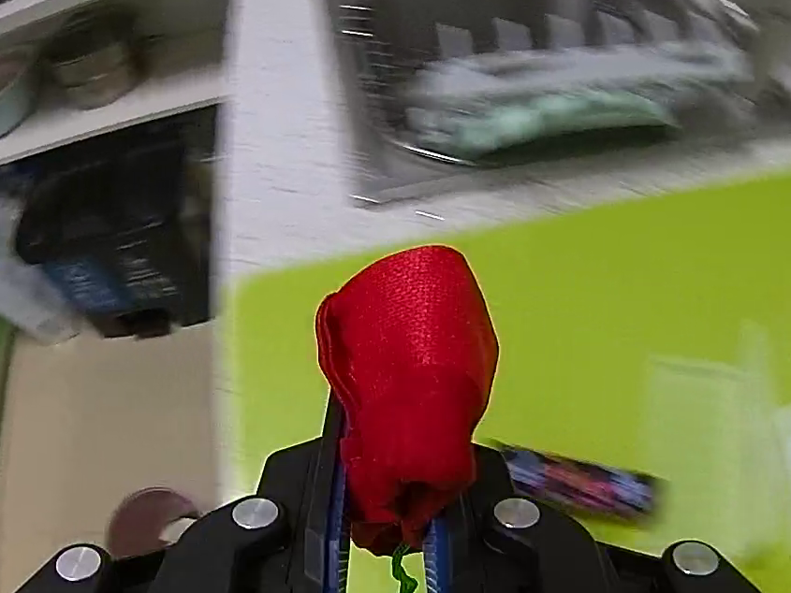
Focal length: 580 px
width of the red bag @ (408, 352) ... 0.021 m
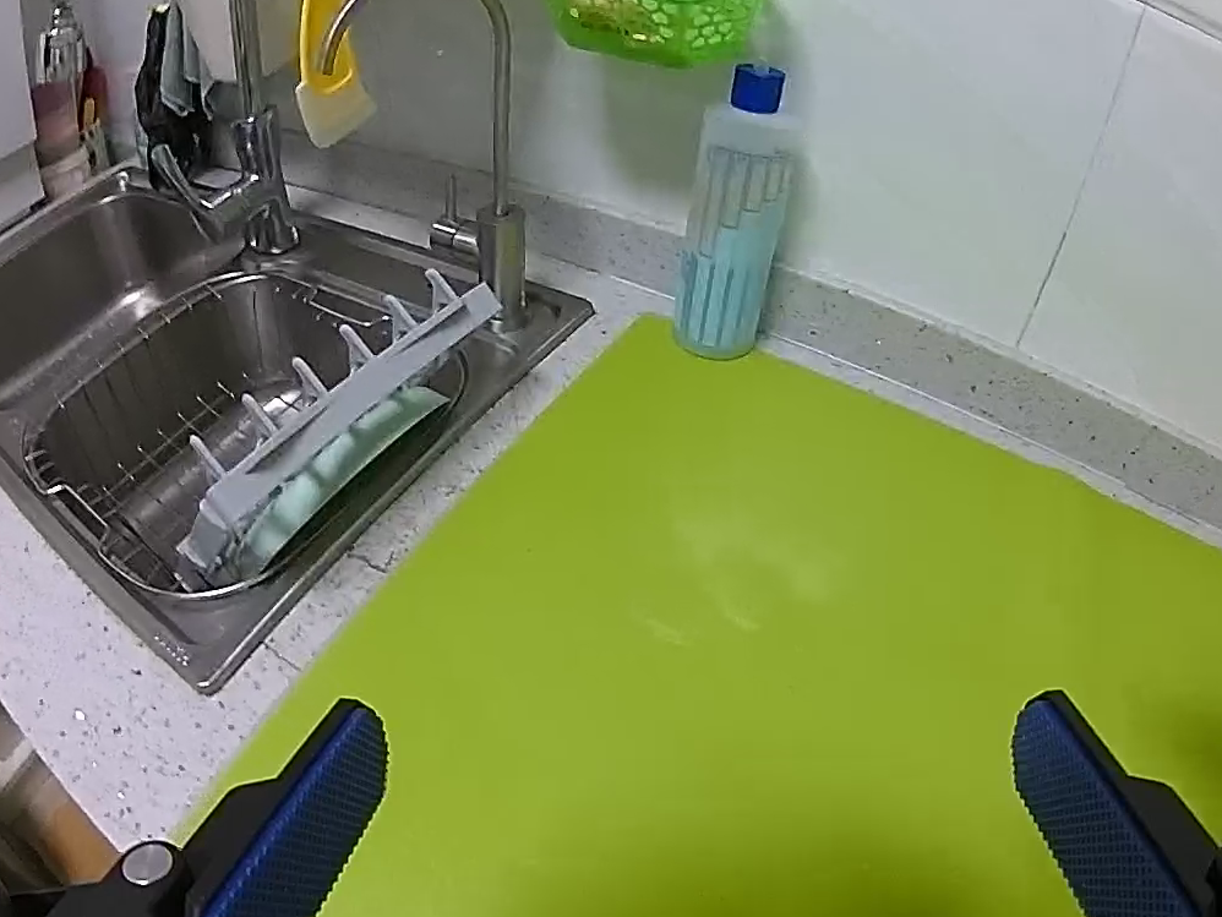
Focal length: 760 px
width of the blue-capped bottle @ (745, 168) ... 0.062 m
